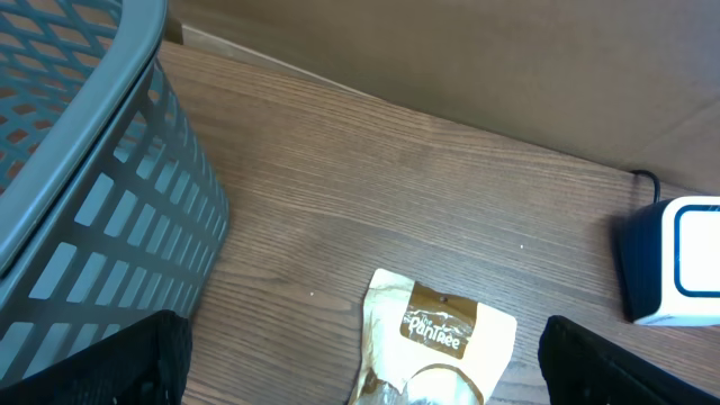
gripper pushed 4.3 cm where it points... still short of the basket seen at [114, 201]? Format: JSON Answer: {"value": true}
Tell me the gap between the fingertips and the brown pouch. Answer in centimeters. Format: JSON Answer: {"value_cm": 28.9}
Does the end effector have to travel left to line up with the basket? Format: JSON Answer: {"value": true}
